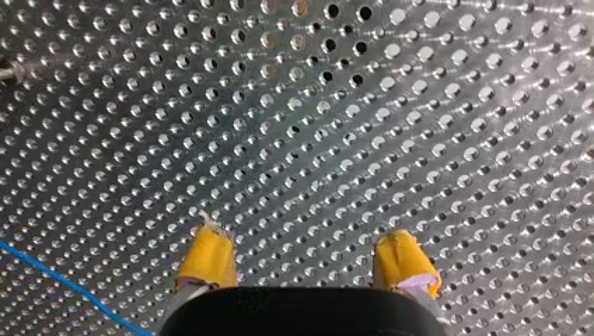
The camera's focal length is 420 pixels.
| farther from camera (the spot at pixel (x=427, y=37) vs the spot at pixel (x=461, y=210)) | spot at pixel (x=461, y=210) |
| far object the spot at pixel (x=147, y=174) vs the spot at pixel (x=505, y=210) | spot at pixel (x=147, y=174) |
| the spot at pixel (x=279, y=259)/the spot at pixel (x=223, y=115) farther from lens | spot at pixel (x=279, y=259) |
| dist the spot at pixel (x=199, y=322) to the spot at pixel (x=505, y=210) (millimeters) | 268 |
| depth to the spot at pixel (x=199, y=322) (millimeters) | 78 |
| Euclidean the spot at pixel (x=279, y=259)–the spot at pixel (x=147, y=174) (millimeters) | 128 |
